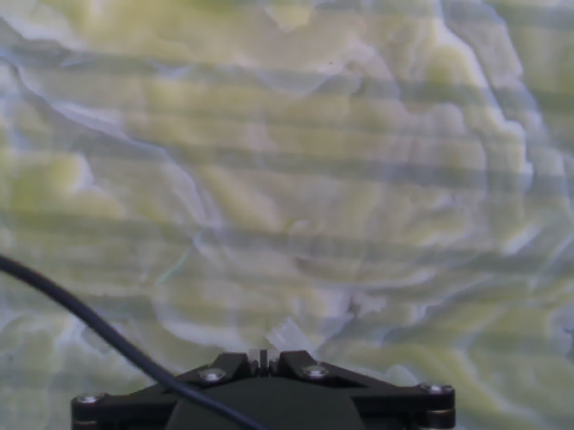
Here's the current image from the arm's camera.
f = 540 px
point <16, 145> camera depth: 26.3 centimetres
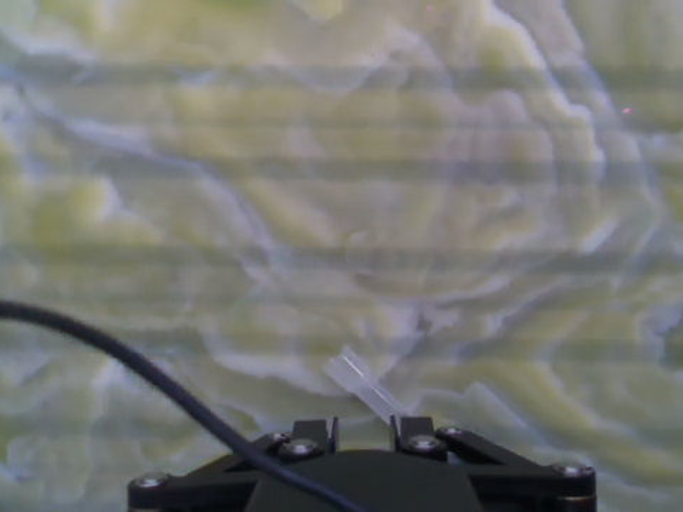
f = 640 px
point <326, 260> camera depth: 28.8 centimetres
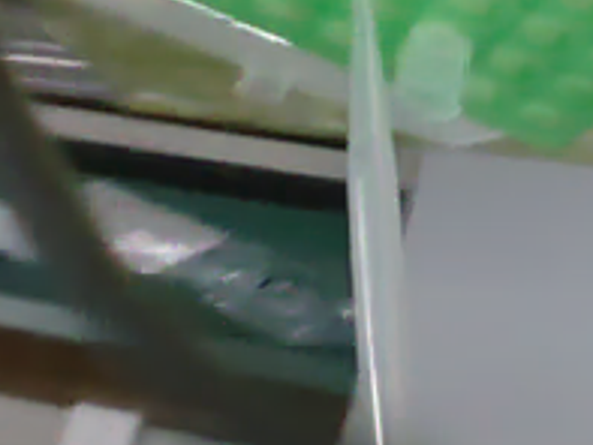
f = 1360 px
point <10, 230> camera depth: 143.1 centimetres
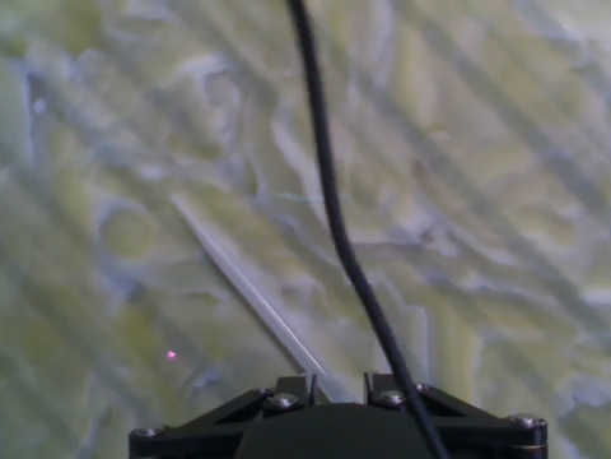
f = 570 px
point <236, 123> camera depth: 29.2 centimetres
